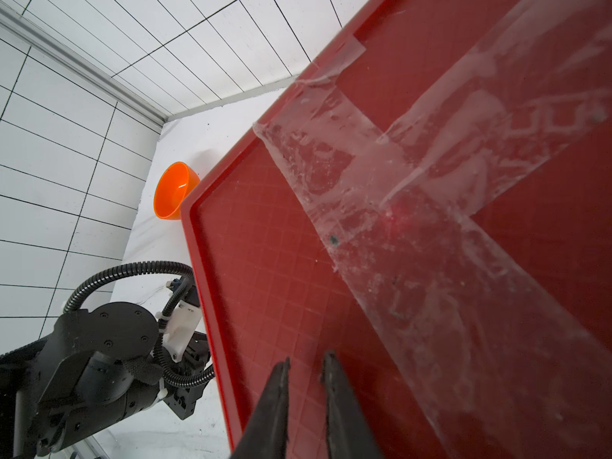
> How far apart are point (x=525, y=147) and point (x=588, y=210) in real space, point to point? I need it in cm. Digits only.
2.5
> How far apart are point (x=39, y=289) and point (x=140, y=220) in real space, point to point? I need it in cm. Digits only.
23.6
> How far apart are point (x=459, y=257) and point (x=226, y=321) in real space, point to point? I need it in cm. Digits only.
11.1
